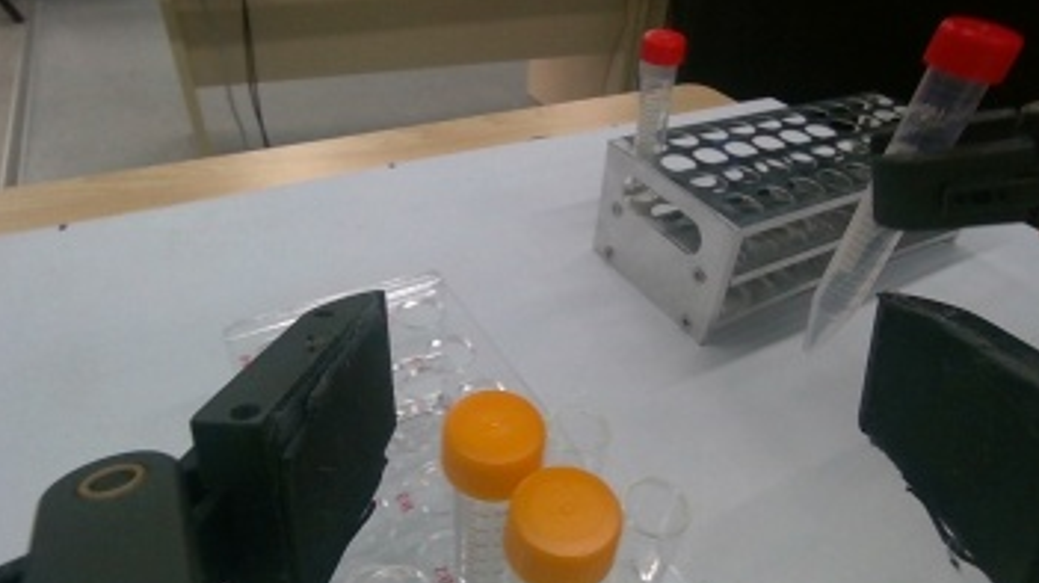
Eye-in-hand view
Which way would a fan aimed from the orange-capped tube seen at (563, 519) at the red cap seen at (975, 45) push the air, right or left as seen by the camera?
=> right
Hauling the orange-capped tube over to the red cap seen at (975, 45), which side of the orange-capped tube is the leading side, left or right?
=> right
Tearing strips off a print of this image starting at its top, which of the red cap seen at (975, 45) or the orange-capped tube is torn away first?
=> the red cap
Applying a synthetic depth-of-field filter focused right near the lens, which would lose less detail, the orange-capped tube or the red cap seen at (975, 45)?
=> the orange-capped tube
